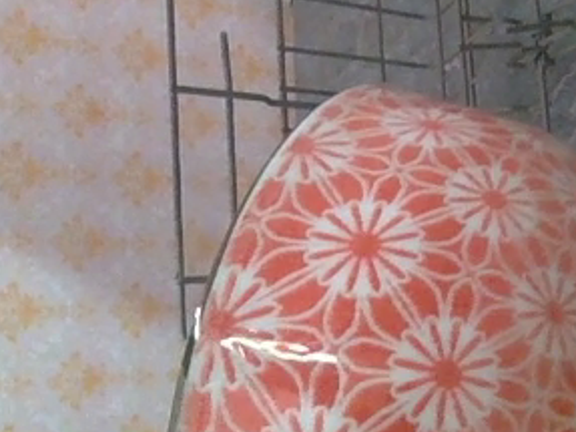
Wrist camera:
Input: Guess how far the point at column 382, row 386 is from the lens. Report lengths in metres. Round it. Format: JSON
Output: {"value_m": 0.08}
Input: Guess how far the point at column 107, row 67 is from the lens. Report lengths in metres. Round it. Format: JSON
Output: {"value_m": 0.89}
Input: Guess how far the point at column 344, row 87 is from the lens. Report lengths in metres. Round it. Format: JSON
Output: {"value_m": 0.79}
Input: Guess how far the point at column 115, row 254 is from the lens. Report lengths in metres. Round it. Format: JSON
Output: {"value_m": 0.87}
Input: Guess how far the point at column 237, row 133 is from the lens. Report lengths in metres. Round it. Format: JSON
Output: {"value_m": 0.94}
